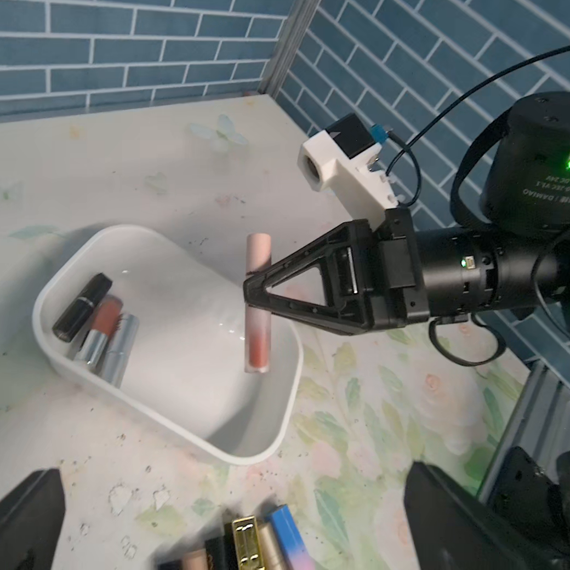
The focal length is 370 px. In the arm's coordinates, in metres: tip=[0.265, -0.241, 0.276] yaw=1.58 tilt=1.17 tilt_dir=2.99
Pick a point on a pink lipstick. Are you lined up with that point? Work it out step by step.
Pink lipstick: at (258, 338)
Going straight down, the gripper lands at: (107, 546)
Gap right in the picture ≈ 0.058 m
Gap up in the picture ≈ 0.099 m
Picture right, in the arm's axes = (cos(yaw), sin(yaw)) = (cos(1.58), sin(1.58)) = (-0.009, 1.000)
Picture up, in the arm's axes = (-sin(yaw), cos(yaw)) = (-1.000, -0.009)
Move = gap right × picture right + gap up × picture up = 0.058 × (-0.009, 1.000) + 0.099 × (-1.000, -0.009) = (-0.100, 0.057) m
Target = tip + move = (0.265, -0.241) + (-0.100, 0.057) = (0.165, -0.184) m
Distance to move = √((-0.100)² + 0.057²) = 0.115 m
Lined up (within 0.02 m)? 0.115 ≥ 0.02, so no
